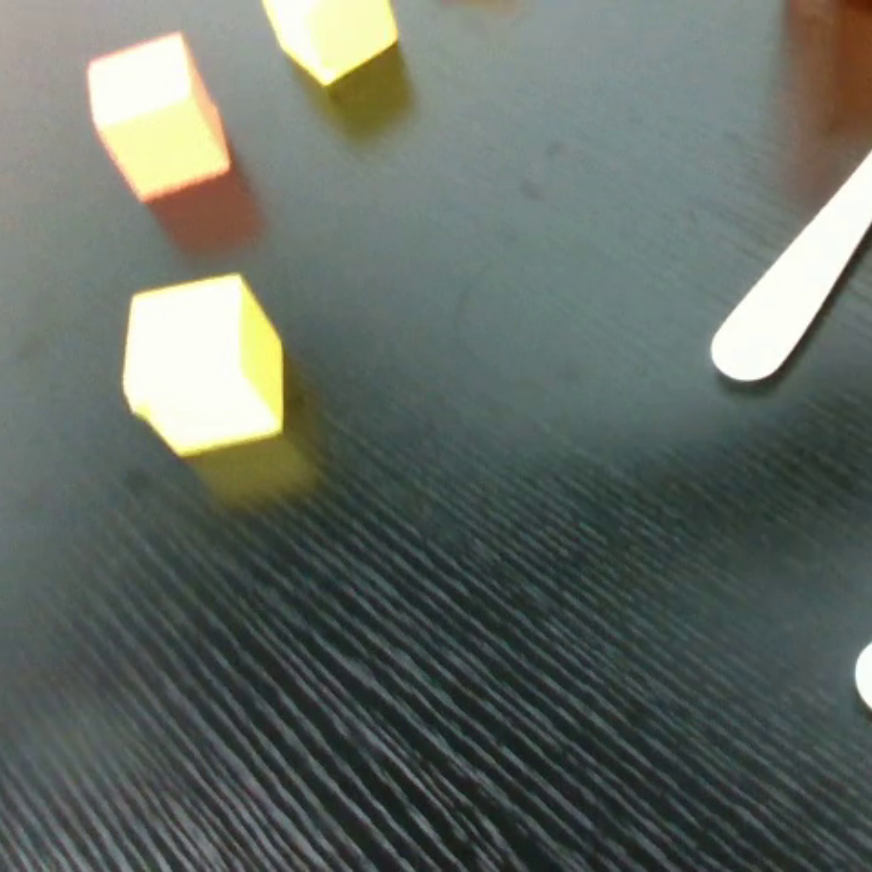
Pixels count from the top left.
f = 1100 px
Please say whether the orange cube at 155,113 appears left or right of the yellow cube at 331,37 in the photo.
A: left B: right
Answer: A
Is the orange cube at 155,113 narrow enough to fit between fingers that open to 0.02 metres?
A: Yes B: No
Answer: B
